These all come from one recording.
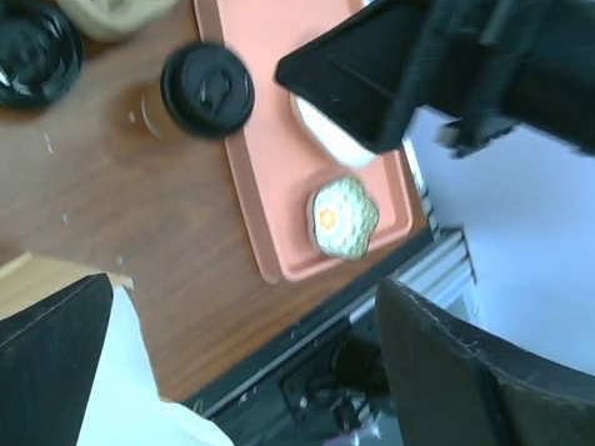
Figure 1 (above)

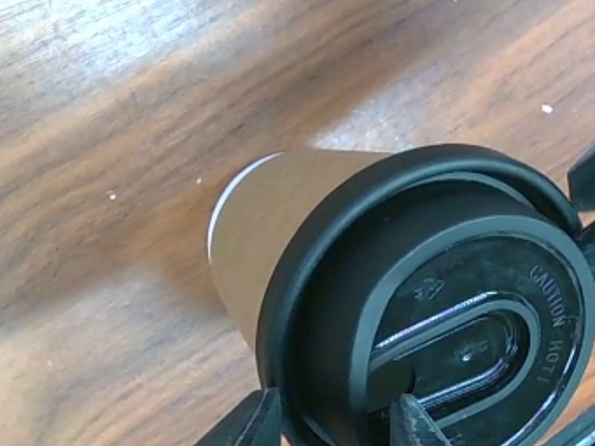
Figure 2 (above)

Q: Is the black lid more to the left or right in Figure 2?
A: right
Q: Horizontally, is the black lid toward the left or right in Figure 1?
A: left
